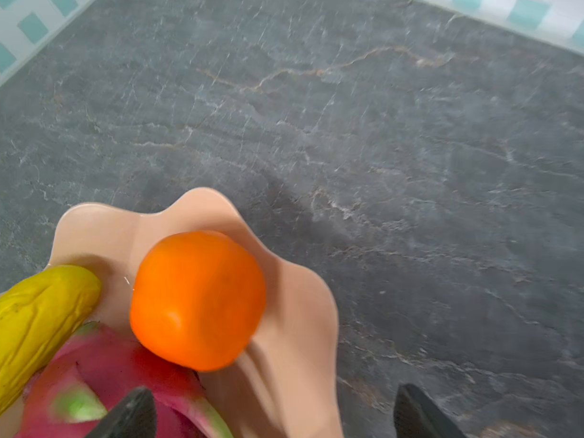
Would it be wrong to say the gripper is to the right of the dragon fruit at pixel (103, 363) in the wrist camera image?
=> No.
Before grasping, the arm should get the dragon fruit at pixel (103, 363) into the image centre. Should the camera yaw left or right?
=> Left.
